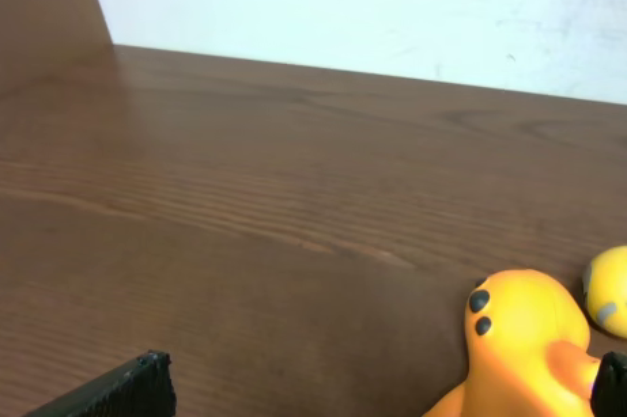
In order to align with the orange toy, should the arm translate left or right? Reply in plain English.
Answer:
Measured against the claw, the orange toy lies right.
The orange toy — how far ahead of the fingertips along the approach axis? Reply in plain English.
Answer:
Moving straight along its axis, the tool tip reaches the level of the orange toy after 2.5 in.
